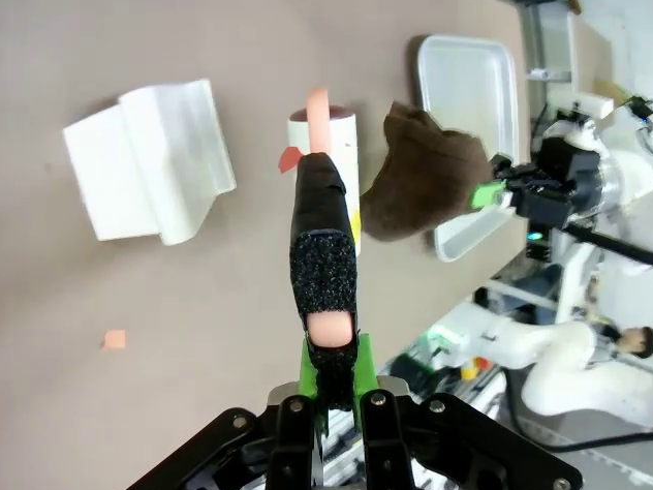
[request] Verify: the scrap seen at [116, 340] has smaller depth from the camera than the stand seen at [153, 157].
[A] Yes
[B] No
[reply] [B]
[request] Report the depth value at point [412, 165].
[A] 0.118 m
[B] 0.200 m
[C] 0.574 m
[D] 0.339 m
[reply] [D]
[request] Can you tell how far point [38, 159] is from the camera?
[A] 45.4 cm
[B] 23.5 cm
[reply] [B]
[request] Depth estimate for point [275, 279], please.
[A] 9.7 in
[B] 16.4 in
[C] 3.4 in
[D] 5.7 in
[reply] [B]
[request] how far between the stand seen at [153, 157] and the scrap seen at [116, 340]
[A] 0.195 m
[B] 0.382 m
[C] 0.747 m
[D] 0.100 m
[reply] [A]
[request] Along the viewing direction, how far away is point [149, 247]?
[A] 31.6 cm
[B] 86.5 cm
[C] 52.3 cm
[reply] [A]
